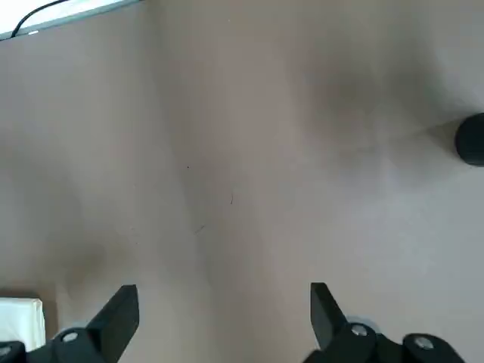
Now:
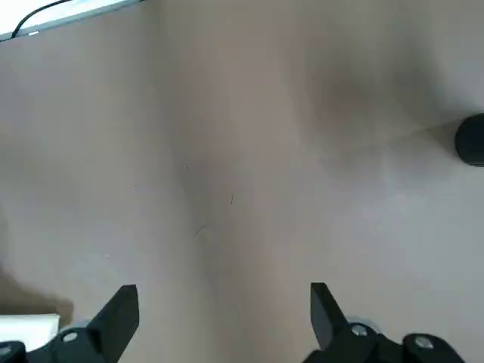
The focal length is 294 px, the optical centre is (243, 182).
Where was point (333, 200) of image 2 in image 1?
[333, 200]
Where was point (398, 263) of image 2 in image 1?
[397, 263]
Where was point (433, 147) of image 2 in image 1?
[433, 148]
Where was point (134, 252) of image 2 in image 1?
[134, 252]
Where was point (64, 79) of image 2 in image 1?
[64, 78]
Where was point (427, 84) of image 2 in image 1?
[427, 84]
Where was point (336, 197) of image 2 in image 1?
[336, 197]
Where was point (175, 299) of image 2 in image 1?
[174, 299]
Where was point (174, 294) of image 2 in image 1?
[173, 294]
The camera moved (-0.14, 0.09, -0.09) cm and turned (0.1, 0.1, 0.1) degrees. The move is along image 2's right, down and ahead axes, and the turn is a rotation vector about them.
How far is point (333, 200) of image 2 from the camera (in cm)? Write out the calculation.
Same point in image 1: (333, 200)
Lens distortion: small
With the camera's turn undone = (333, 200) rotated by (-0.1, -0.1, -0.1) degrees = (332, 200)
Shift in x = 332 − 333 = -1 px, too small to triangulate
Estimated depth ≈ 53.6 cm
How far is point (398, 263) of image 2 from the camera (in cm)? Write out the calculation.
Same point in image 1: (397, 263)
Lens distortion: small
With the camera's turn undone = (397, 263) rotated by (-0.1, -0.1, -0.1) degrees = (397, 263)
Shift in x = 397 − 398 = -1 px, too small to triangulate
Estimated depth ≈ 54.3 cm
